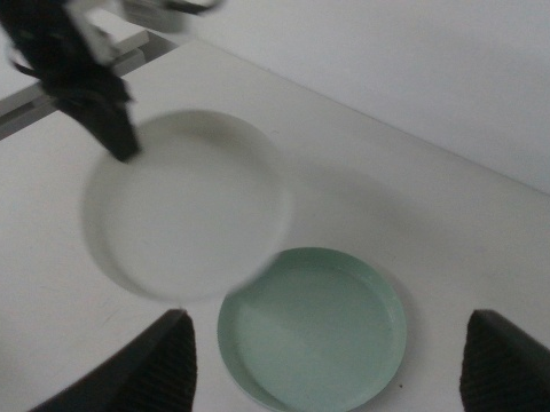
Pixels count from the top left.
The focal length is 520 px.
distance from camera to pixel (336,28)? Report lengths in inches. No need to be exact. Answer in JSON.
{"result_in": 29}

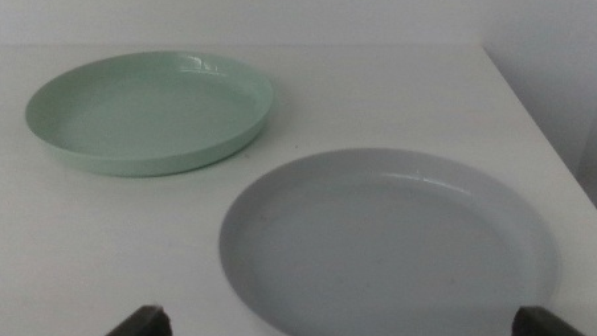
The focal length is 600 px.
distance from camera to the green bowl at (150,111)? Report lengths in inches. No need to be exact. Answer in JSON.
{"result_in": 20}

